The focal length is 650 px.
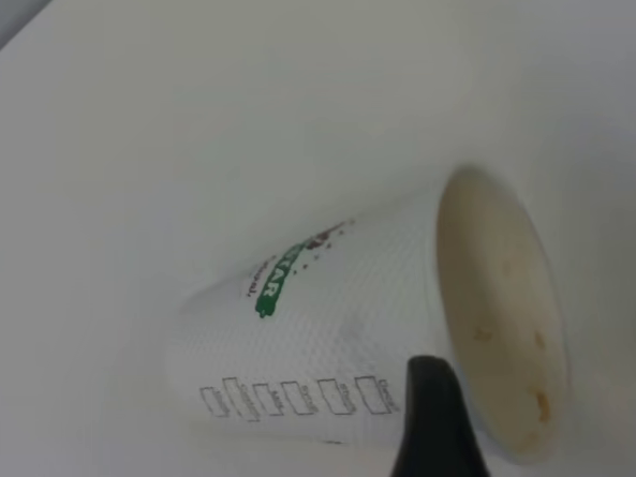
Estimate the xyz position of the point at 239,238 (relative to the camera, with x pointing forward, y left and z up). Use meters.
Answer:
(0.306, 0.037, 0.000)

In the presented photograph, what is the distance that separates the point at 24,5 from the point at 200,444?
0.936ft

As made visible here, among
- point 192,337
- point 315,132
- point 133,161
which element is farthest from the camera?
point 133,161

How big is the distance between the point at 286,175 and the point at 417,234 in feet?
0.45

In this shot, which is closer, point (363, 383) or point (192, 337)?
point (363, 383)

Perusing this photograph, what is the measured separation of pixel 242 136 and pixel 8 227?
0.17 m

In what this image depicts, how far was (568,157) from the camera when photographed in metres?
0.24

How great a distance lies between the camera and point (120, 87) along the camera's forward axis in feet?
1.17

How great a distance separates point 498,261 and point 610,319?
45 mm

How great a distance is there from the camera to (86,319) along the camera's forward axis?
0.35 meters

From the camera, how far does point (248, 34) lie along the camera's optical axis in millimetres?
320

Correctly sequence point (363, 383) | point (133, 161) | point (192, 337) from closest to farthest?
point (363, 383), point (192, 337), point (133, 161)

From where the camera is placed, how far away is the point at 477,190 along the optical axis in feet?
0.68

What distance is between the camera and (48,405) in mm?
352

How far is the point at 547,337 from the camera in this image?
0.22m

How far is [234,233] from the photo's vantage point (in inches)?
12.13

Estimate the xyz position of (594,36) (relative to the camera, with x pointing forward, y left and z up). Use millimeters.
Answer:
(241, -100, 73)

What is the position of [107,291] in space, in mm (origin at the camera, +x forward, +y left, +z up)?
(342, 109, -27)

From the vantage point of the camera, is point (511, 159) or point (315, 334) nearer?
point (315, 334)

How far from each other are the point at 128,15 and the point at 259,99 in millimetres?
106

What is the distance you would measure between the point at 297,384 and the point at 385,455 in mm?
91

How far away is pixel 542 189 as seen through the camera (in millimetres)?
243
